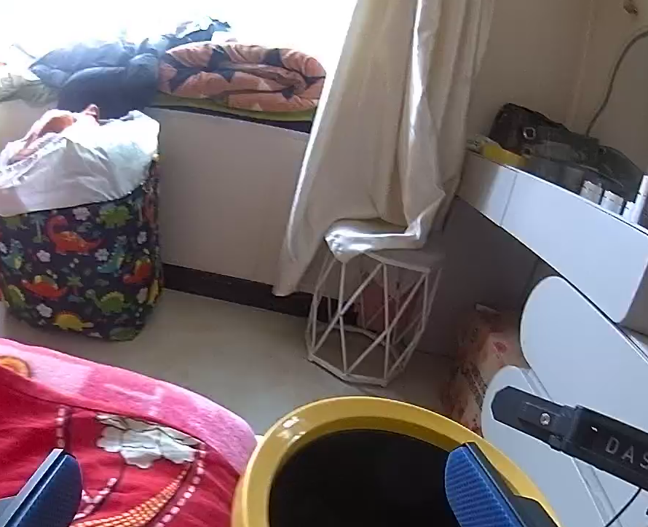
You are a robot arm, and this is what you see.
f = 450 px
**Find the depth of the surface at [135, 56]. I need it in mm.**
roughly 1247 millimetres

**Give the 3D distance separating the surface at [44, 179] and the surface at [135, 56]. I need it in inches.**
roughly 23.1 inches

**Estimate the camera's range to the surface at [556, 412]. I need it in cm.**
roughly 17.3 centimetres

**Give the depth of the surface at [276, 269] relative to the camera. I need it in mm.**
roughly 1525 millimetres

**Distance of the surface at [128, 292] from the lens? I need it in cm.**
roughly 115.3 centimetres

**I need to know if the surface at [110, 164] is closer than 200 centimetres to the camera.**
yes

